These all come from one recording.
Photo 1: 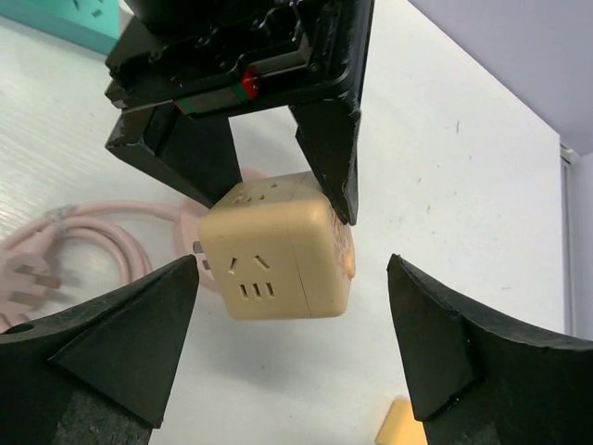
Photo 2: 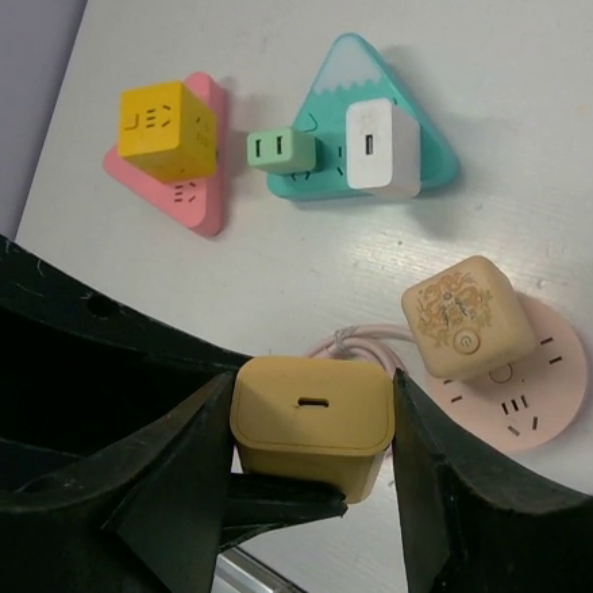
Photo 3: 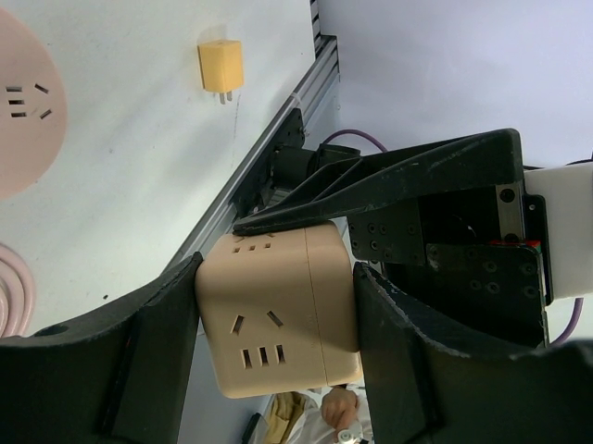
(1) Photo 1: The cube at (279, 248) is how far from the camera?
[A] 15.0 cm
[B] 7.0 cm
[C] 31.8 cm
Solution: A
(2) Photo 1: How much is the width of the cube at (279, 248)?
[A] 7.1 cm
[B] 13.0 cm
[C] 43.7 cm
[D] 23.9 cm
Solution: A
